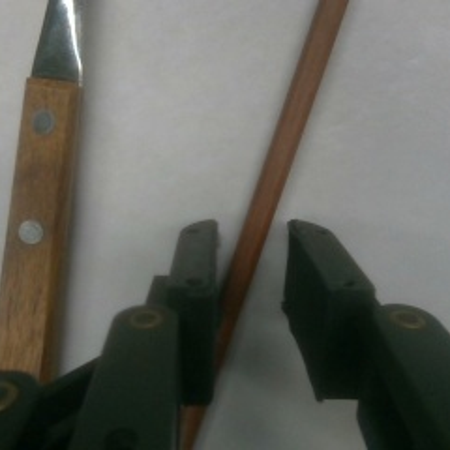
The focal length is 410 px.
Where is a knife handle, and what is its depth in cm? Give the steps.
Pixel: (32, 276)
Edge pixels: (7, 227), (67, 232)
Apparent span = sqrt((67 - 7)^2 + (232 - 227)^2) = 60 px
True span: about 1.4 cm
Depth = focal length * true span / apparent span = 410 * 1.4 / 60 = 9.6 cm
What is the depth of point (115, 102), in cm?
10.9
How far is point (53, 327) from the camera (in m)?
0.105
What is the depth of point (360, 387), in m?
0.071
